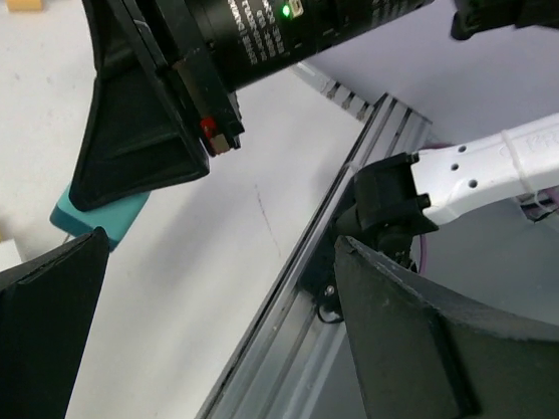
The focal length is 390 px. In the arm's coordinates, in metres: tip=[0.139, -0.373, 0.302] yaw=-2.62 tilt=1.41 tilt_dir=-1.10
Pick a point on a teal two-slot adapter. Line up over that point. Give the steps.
Teal two-slot adapter: pixel (115, 217)
Spot straight below the gripper: (144, 350)
Error right in the picture ≈ -0.042 m
Error up in the picture ≈ 0.040 m
Picture right, in the arm's axes = (cos(yaw), sin(yaw)) = (cos(-2.62), sin(-2.62)) = (-0.867, -0.498)
Picture up, in the arm's axes = (-sin(yaw), cos(yaw)) = (0.498, -0.867)
Move = error right × picture right + error up × picture up = -0.042 × (-0.867, -0.498) + 0.040 × (0.498, -0.867) = (0.056, -0.014) m
New position = tip + move = (0.139, -0.373) + (0.056, -0.014) = (0.195, -0.387) m
Length of the move = √(0.056² + (-0.014)²) = 0.058 m
Already lined up (within 0.02 m)? 0.058 ≥ 0.02, so no
